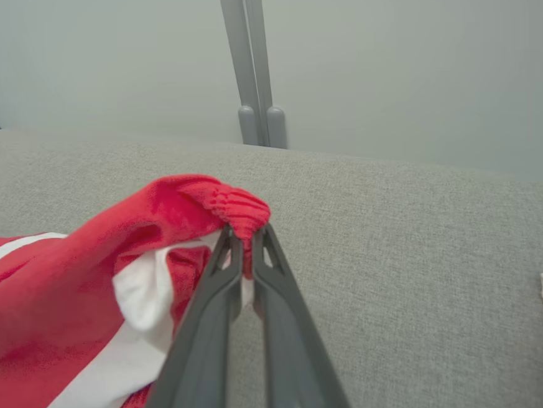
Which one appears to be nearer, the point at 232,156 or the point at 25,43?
the point at 232,156

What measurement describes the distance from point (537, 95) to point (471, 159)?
14.7 cm

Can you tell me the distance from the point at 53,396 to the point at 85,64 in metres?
0.814

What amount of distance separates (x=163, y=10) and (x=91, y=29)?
207 millimetres

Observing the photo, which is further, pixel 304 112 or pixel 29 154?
pixel 304 112

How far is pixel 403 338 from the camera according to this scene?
20.4 cm

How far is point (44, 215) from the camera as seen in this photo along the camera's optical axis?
31.3cm

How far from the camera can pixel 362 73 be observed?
0.573 metres

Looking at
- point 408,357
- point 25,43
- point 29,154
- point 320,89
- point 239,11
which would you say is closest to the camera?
point 408,357

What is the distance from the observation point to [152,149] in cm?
39.5

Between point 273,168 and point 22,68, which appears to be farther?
point 22,68

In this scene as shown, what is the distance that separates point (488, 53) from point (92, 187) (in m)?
0.604

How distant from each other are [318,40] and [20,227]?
536 millimetres

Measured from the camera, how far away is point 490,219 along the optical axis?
270 millimetres

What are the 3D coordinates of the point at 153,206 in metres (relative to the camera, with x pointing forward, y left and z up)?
(0.104, 0.041, -0.001)

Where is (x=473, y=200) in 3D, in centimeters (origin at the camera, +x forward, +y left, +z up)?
(28.8, -17.7, 0.3)

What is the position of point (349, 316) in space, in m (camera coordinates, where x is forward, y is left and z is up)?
(0.215, -0.053, -0.076)

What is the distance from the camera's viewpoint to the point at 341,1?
0.499 m

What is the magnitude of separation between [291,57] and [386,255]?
465 mm

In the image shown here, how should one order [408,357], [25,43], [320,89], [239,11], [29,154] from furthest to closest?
[25,43] → [320,89] → [239,11] → [29,154] → [408,357]

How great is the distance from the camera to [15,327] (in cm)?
14.0

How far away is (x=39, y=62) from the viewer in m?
0.754

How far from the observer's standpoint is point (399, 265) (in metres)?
0.241
